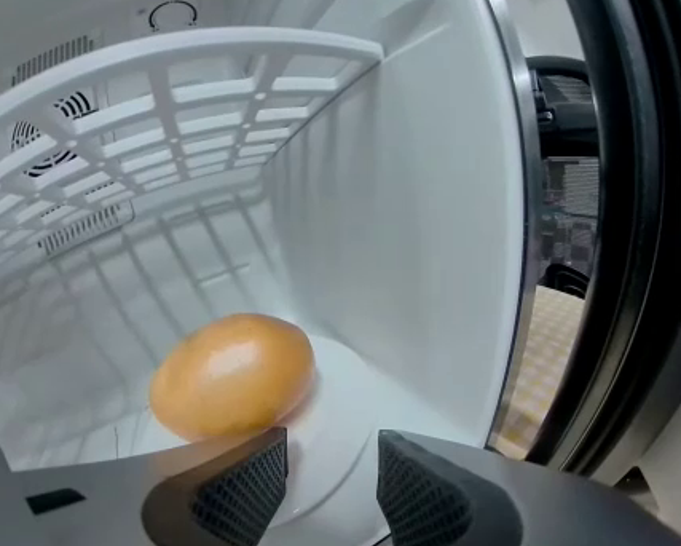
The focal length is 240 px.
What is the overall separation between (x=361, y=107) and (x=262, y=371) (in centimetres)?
12.4

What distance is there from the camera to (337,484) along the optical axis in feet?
0.294

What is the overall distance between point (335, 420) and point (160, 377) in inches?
3.96

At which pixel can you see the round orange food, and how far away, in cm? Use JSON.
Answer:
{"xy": [235, 375], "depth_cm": 9.8}

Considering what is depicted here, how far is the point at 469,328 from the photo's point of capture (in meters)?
0.086

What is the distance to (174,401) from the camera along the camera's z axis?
9.1 centimetres

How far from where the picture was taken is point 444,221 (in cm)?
8.3

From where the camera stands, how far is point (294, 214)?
0.182 metres

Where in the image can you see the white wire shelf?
[133, 96]

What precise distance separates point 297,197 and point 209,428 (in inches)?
6.00

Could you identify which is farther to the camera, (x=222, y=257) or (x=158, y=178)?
(x=222, y=257)

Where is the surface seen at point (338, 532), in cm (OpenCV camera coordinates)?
(0.1, 12.6, 7.7)

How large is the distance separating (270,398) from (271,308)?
144 mm

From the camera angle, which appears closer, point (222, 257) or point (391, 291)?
point (391, 291)

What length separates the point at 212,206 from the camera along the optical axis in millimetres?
202

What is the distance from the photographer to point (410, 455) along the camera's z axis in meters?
0.068

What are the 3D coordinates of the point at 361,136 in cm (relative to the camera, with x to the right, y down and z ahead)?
(0.9, -5.9, 10.1)

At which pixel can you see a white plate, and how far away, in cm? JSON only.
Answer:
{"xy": [348, 401], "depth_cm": 13.4}

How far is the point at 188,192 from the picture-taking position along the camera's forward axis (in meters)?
0.189

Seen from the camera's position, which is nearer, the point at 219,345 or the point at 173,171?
the point at 219,345
